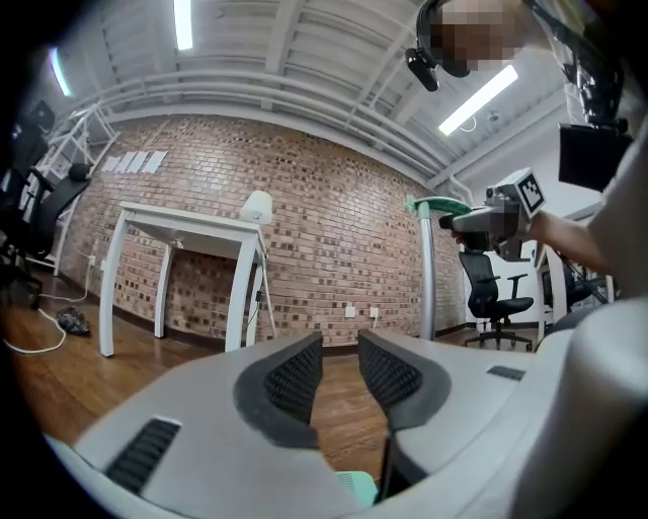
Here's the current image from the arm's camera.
### What's the camera's distance to the point at (192, 240)? [metres] Roughly is fine. Answer in JSON.
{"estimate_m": 0.6}

### is the point at (450, 318) closer than 0.91m to the camera
Answer in JSON.
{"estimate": false}

### How distant is the point at (450, 318) from the point at (271, 279)? [metres] Roughly is fine. Answer in JSON.
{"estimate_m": 2.3}

### Could you estimate how far the point at (384, 143) is from the camera? [metres] Roughly is fine. Answer in JSON.
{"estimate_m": 1.7}

